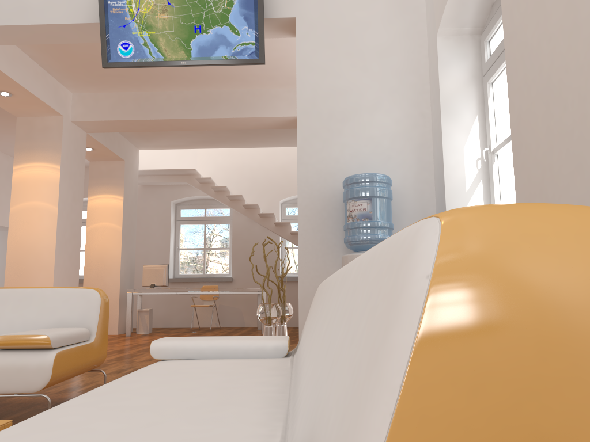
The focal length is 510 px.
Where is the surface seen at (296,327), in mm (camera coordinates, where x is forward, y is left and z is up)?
(10242, -29, -2131)

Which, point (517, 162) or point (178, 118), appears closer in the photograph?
point (517, 162)

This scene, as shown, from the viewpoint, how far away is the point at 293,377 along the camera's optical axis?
4.49 ft

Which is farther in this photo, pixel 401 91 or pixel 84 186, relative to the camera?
pixel 84 186

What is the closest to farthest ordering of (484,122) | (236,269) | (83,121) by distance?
(484,122), (83,121), (236,269)

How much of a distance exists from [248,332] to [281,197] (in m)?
3.11

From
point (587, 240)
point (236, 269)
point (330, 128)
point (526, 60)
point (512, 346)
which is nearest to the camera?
point (512, 346)

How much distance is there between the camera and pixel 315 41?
4.38 meters

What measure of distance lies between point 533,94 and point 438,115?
5.68 ft

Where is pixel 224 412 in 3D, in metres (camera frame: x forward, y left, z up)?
(0.99, 0.14, -0.37)

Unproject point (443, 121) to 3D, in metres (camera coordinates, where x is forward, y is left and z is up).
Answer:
(3.93, -1.14, 0.77)

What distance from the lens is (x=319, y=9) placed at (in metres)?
4.43

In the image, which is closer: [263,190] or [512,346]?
[512,346]

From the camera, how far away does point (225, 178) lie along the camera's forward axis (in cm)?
1082

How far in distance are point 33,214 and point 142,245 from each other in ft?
13.6

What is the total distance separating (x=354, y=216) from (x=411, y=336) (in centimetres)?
347

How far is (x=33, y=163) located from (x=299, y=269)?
4.45 metres

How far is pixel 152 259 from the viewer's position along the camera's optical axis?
10623 mm

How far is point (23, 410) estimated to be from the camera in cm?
274

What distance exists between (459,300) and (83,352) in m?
2.81

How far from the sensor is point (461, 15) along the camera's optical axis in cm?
384

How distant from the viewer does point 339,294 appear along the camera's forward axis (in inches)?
32.6

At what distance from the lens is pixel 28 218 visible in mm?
6567
